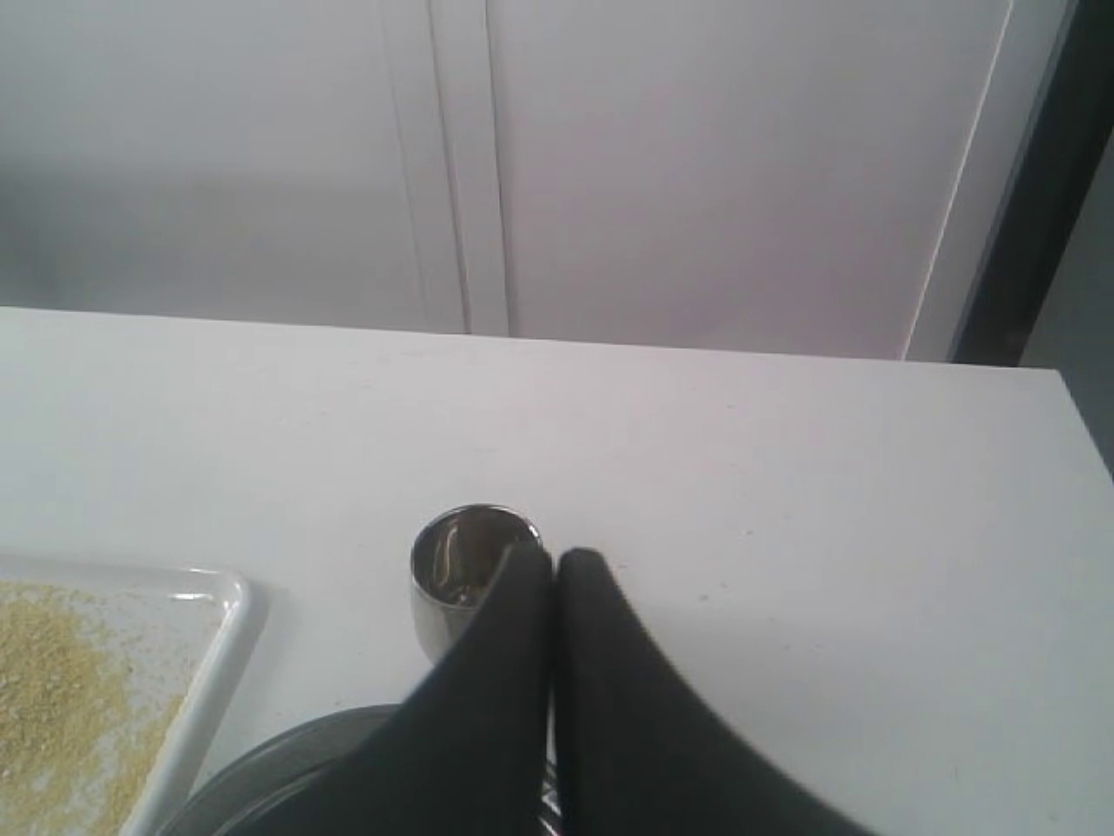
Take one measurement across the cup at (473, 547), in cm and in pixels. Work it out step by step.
Real span ≈ 7.3 cm
Edges: (414, 613), (508, 510)
Apparent span = √((508 - 414)² + (613 - 510)²) = 139 px
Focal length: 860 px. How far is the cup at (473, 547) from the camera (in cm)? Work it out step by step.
Depth = focal length · real span / apparent span = 860 · 7.3 / 139 = 45.2 cm
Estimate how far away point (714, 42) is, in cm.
96.2
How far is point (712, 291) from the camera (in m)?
1.165
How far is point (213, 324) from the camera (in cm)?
77.0
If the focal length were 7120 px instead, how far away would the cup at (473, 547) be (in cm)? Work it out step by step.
Depth = focal length · real span / apparent span = 7120 · 7.3 / 139 = 373.9 cm
